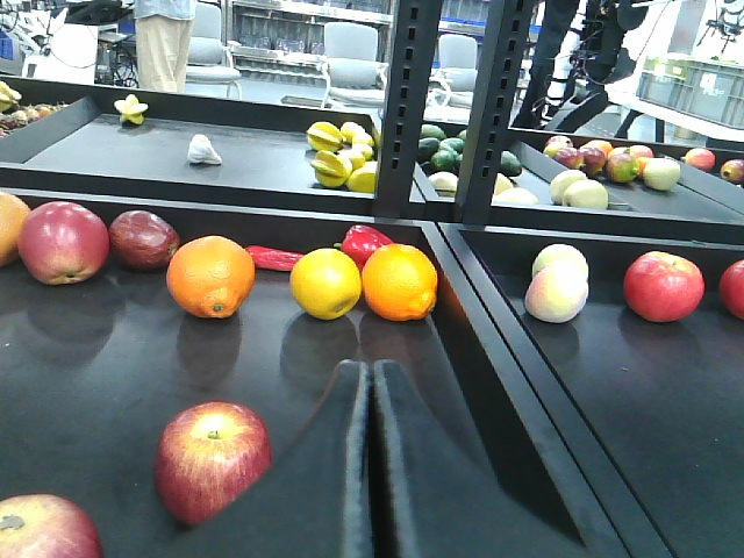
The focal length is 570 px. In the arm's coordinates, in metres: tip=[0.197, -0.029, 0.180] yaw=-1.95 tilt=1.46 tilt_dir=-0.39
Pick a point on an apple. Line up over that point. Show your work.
Apple: pixel (214, 458)
Going straight down, the gripper lands: below the picture
Offset right in the picture ≈ -0.067 m
Offset up in the picture ≈ 0.184 m
Picture right, in the arm's axes = (cos(yaw), sin(yaw)) = (cos(-1.95), sin(-1.95)) = (-0.370, -0.929)
Picture up, in the arm's axes = (-sin(yaw), cos(yaw)) = (0.929, -0.370)
Move = offset right · picture right + offset up · picture up = -0.067 · (-0.370, -0.929) + 0.184 · (0.929, -0.370) = (0.196, -0.006) m
New position = tip + move = (0.197, -0.029) + (0.196, -0.006) = (0.393, -0.035) m
Length of the move = √(0.196² + (-0.006)²) = 0.196 m
Lined up to begin with (within 0.02 m)? 0.196 ≥ 0.02, so no
